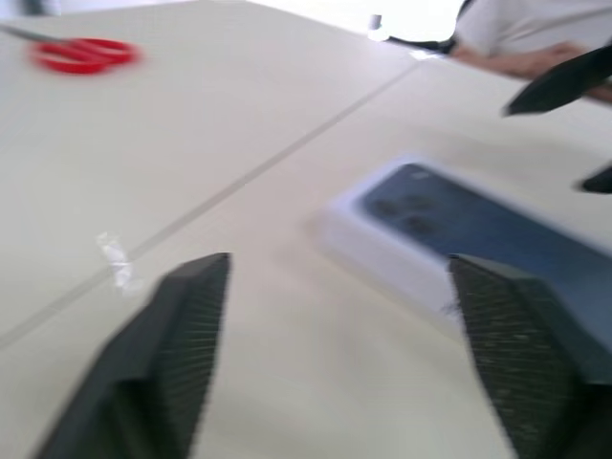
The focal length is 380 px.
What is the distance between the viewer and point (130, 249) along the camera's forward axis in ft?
0.60

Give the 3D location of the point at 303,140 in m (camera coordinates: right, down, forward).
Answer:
(-0.003, -0.073, 0.300)

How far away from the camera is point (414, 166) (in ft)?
0.76

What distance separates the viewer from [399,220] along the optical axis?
0.611ft

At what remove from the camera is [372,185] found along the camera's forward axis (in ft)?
0.68

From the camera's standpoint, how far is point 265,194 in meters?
0.23

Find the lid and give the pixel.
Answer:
(478, 238)

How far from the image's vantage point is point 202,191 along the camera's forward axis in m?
0.23

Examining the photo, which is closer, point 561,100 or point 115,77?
point 561,100

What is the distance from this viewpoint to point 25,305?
0.494 ft

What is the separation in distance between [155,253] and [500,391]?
157 mm

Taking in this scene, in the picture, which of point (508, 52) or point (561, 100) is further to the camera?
point (508, 52)

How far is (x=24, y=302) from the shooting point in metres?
0.15

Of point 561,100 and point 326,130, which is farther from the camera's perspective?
point 326,130

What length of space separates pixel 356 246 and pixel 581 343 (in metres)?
0.13

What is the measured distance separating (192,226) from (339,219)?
0.08 meters

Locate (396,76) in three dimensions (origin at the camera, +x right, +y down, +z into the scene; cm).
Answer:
(11.6, -20.3, 48.6)
